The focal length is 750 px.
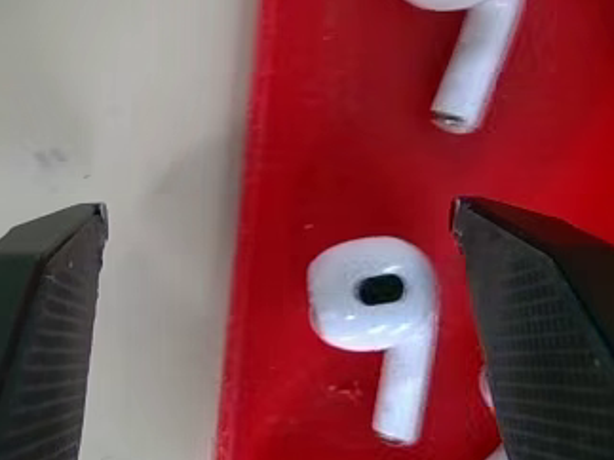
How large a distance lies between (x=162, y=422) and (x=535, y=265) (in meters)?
0.065

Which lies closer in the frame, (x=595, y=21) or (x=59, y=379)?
(x=59, y=379)

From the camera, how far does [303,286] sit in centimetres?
11.9

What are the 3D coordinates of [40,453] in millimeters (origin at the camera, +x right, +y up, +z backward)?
(-25, -21, -70)

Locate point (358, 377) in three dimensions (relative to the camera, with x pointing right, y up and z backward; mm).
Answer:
(8, -23, -122)

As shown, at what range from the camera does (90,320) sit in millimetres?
98

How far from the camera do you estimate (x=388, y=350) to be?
0.116m

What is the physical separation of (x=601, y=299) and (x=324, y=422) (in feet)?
0.197

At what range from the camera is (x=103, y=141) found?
11.2 centimetres

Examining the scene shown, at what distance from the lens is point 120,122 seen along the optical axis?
112mm

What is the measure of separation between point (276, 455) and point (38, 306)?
0.062 m

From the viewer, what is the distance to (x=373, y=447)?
0.402 ft

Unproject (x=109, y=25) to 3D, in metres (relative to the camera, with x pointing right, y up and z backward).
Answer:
(-0.030, 0.031, -0.109)

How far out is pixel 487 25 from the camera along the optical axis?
0.360ft

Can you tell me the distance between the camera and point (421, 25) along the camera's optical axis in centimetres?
11.4

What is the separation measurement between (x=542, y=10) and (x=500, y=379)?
0.059 m

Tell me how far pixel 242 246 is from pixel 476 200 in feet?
0.117

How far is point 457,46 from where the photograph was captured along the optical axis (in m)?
0.113

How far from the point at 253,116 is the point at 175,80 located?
0.043ft

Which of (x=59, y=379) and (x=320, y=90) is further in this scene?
(x=320, y=90)
